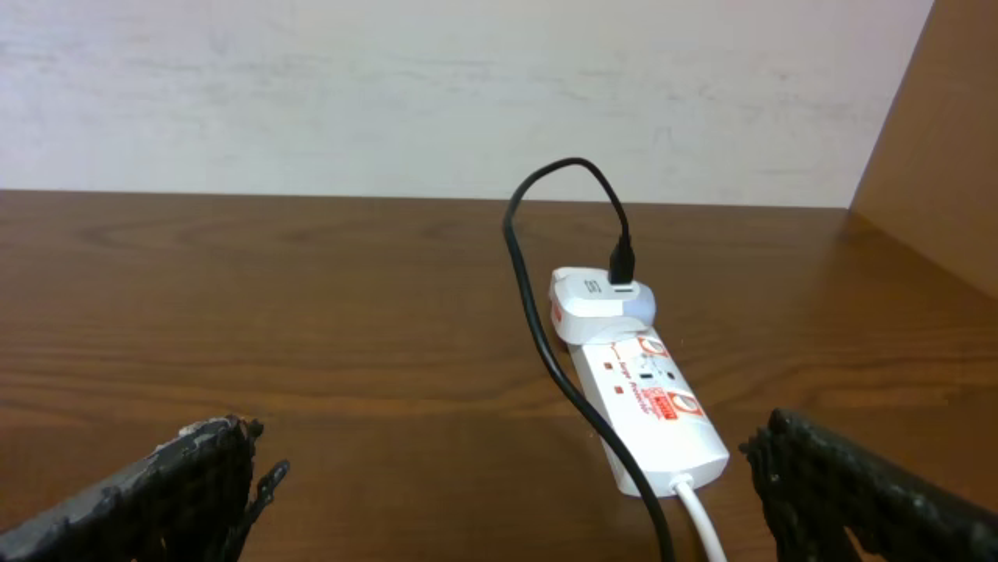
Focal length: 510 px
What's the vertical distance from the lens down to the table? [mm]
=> About 240 mm
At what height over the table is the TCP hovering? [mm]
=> About 161 mm
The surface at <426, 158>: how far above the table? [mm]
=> About 51 mm
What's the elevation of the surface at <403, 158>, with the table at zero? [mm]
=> About 51 mm
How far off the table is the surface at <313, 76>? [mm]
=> About 138 mm
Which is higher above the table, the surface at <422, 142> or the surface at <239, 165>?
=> The surface at <422, 142>
